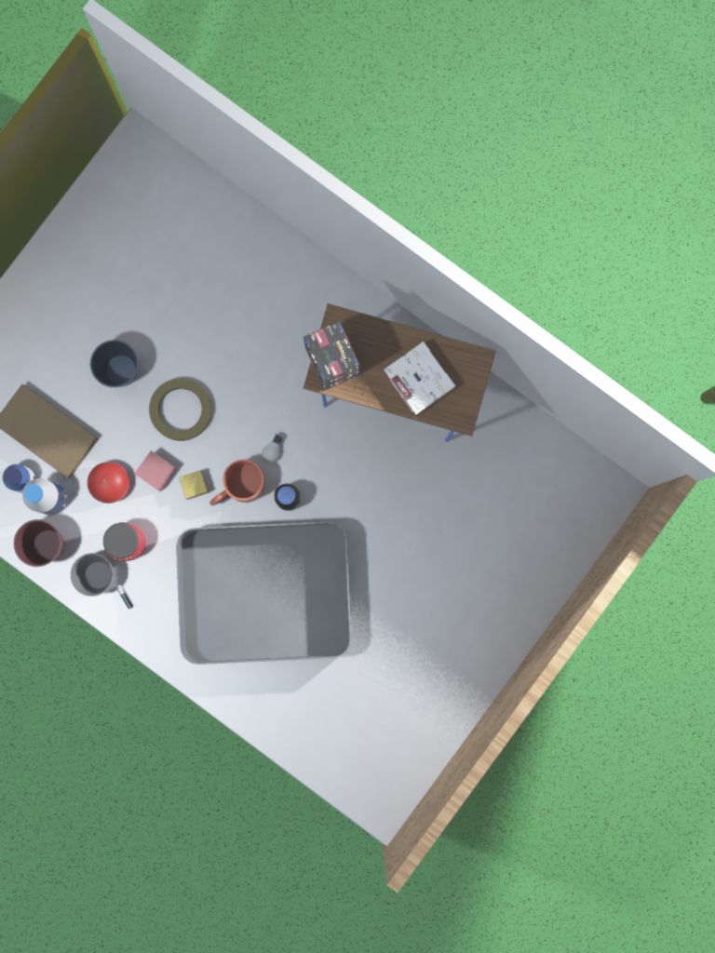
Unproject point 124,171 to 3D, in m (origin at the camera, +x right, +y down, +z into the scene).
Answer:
(-0.416, -0.543, 3.052)

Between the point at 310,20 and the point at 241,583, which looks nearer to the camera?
the point at 241,583

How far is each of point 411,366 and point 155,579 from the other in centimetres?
64.4

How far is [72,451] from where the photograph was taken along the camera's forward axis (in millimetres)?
2981

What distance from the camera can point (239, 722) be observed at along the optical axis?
2.99m

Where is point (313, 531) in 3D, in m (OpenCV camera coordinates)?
(-0.078, 0.097, 3.007)

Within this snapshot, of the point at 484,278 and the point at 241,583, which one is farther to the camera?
the point at 484,278

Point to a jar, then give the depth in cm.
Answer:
(124,542), 290.6 cm

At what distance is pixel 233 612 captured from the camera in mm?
2997

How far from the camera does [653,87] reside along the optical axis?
3.71 meters

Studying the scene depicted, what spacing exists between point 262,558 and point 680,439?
0.83 m

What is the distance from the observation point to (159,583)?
118.22 inches

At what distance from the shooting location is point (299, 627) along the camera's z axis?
2995mm

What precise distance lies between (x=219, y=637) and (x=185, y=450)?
334mm

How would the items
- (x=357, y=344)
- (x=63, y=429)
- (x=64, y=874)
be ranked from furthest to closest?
(x=64, y=874) > (x=63, y=429) > (x=357, y=344)

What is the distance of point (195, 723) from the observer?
3.61 m

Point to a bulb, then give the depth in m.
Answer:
(272, 449), 2.989 m

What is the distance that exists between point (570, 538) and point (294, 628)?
0.51 meters

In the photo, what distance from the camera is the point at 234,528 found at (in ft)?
9.70
